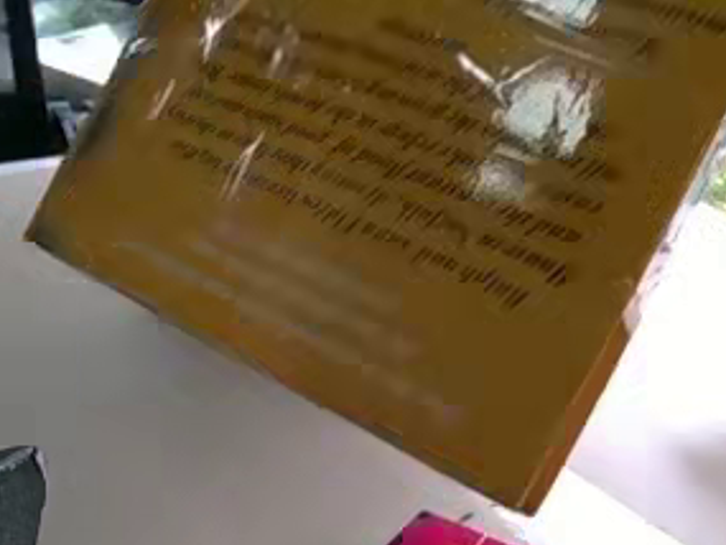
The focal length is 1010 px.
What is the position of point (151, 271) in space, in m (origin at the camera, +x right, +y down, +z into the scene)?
(-0.055, 0.000, 0.259)

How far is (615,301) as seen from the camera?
0.685 feet

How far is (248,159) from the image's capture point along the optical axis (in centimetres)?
25.6

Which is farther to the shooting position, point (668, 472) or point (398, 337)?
point (668, 472)

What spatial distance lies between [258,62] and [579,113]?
85mm

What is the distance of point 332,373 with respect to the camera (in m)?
0.230

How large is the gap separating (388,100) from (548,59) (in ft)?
0.125

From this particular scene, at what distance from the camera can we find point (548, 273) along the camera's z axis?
0.216 meters

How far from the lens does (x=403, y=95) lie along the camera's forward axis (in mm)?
242

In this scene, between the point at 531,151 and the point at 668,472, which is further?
the point at 668,472

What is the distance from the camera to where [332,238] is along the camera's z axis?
24.0 cm

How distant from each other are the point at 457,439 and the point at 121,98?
0.135 m

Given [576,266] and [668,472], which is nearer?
[576,266]

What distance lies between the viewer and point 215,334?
24.7 cm

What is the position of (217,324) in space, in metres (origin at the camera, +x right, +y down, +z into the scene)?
(-0.036, 0.013, 0.247)

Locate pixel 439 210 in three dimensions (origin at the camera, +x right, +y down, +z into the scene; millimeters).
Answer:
(17, -14, 231)

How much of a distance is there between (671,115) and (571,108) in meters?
0.021

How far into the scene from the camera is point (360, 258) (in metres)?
0.236

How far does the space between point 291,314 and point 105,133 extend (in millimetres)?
80

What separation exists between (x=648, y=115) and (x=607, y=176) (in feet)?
0.049

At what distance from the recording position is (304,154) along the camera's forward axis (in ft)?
0.819
